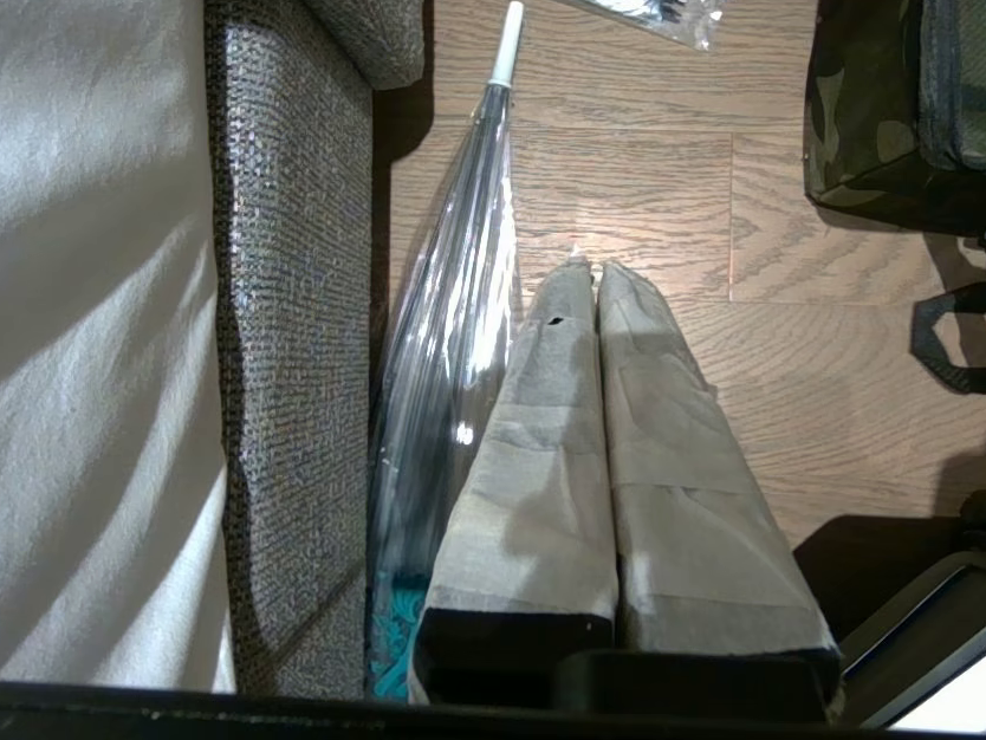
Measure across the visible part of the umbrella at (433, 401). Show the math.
Real size ≈ 41.0 cm
Edge pixels: (367, 668), (509, 102)
Size in pixels = √((509 − 367)² + (668 − 102)²) = 584 px
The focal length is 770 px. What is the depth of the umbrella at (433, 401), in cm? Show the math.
Distance from the camera = focal length × real size ÷ size in pixels = 770 × 41.0 ÷ 584 = 54.1 cm
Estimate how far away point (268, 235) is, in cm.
30.2
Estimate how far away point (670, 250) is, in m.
0.601
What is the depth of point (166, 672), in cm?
22.5
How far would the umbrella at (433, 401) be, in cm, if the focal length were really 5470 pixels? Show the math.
Distance from the camera = focal length × real size ÷ size in pixels = 5470 × 41.0 ÷ 584 = 384.0 cm
